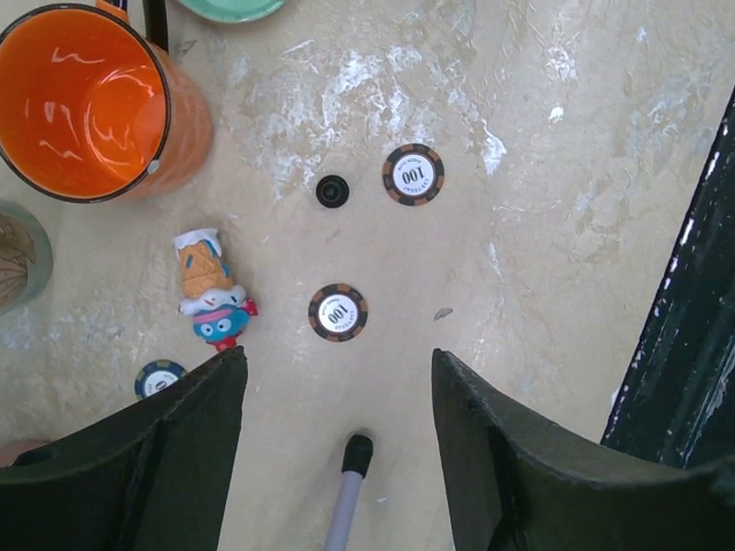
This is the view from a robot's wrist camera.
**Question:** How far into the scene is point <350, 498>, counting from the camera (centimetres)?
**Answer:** 31.9 centimetres

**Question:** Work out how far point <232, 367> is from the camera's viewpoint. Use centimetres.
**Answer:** 12.9 centimetres

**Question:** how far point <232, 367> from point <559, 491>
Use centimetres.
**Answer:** 9.3 centimetres

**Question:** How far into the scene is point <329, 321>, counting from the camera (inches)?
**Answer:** 13.2 inches

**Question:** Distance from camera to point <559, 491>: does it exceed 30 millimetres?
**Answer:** yes

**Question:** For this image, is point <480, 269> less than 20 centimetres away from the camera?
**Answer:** no

